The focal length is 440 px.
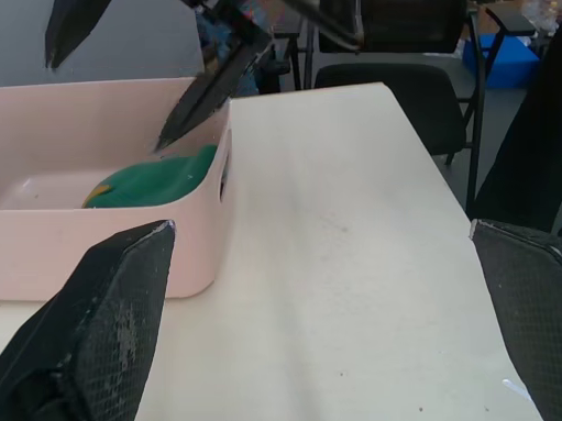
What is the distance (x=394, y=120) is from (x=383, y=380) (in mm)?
312

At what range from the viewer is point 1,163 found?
0.39 m

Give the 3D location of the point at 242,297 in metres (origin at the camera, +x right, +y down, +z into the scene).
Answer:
(-0.027, 0.062, 0.316)

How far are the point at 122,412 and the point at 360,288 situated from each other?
258mm

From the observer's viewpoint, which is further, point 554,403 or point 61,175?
point 61,175

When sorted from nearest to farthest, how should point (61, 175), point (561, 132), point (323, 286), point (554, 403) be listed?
point (554, 403) → point (323, 286) → point (61, 175) → point (561, 132)

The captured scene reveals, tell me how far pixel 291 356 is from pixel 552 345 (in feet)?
0.73

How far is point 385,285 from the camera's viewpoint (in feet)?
1.03

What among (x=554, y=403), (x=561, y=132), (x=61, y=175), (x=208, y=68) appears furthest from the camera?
(x=561, y=132)

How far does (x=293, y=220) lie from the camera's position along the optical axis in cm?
37.3

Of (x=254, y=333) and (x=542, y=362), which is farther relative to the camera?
(x=254, y=333)

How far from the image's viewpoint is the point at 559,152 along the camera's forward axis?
880mm

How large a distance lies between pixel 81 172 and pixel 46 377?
0.41m

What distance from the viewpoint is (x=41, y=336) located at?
0.193 feet

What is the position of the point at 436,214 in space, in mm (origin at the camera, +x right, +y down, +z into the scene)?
(129, 3, 362)

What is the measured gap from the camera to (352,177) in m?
0.41

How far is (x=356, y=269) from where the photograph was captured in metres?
0.33

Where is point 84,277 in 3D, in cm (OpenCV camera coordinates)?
(-3.1, 1.0, 6.9)

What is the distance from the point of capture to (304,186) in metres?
0.41

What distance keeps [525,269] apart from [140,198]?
0.906 feet

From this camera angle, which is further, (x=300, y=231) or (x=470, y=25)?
(x=470, y=25)

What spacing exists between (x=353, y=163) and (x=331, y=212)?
0.08m

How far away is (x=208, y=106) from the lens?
232 millimetres
